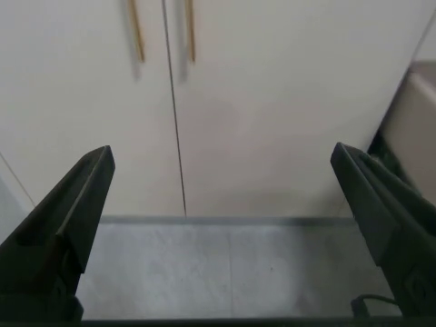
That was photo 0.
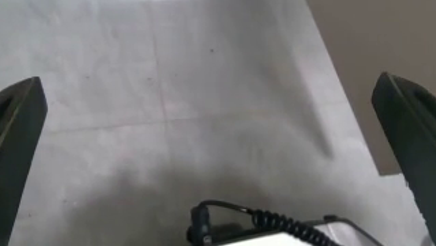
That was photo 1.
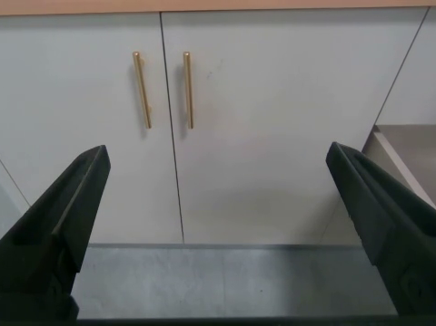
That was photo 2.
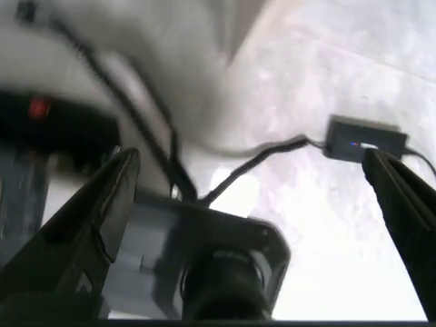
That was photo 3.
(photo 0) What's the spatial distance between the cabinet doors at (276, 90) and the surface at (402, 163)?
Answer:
260mm
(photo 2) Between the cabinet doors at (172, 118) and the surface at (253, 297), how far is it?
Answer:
597mm
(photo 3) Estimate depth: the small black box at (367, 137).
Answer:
743mm
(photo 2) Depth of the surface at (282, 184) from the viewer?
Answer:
703mm
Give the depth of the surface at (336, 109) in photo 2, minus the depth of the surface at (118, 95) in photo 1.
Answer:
-215mm
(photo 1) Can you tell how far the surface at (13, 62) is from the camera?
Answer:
726mm
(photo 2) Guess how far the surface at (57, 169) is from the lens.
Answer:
637mm
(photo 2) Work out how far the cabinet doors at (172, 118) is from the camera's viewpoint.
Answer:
557mm
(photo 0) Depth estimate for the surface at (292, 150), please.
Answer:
626mm
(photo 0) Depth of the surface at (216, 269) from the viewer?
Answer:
770mm
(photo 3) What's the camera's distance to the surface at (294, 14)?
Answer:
717mm
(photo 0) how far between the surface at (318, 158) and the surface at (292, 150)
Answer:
66mm
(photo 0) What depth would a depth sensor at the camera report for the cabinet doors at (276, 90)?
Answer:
529mm
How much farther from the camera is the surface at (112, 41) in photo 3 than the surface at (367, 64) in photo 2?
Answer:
210mm
